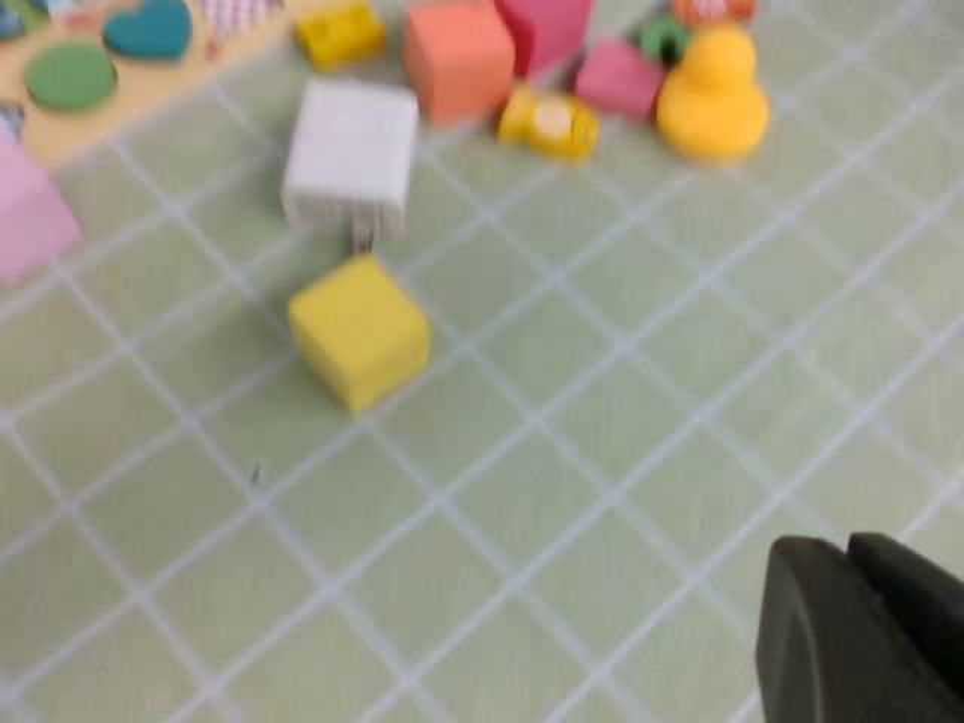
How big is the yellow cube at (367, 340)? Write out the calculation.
Actual span ≈ 4.9 cm
Endpoints: (323, 277), (398, 384)
Apparent span = √((398 - 323)² + (384 - 277)²) = 131 px
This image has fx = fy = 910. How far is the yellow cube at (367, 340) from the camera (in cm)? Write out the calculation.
Depth = focal length · actual span / apparent span = 910 · 4.9 / 131 = 34.0 cm
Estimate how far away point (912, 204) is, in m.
0.417
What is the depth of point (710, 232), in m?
0.399
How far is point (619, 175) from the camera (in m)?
0.409
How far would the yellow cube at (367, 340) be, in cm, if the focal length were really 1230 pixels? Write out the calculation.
Depth = focal length · actual span / apparent span = 1230 · 4.9 / 131 = 46.0 cm
